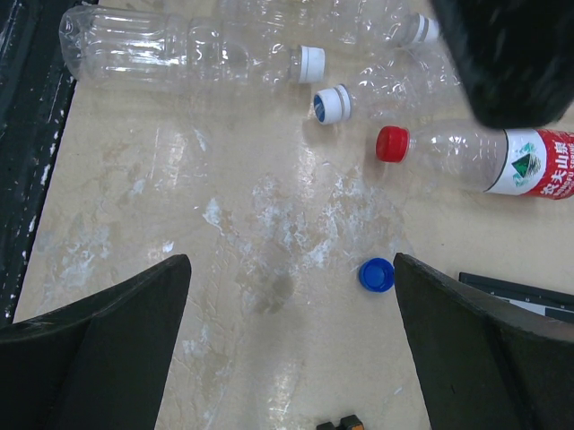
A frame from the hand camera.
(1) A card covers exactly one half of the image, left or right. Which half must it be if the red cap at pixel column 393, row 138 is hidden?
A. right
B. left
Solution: A
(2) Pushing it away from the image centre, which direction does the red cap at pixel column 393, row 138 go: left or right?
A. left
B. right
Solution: B
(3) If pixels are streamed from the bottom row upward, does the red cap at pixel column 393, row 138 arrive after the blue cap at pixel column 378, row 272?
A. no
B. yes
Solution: B
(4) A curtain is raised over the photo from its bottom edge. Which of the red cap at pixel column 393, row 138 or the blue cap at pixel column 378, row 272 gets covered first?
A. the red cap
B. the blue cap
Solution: B
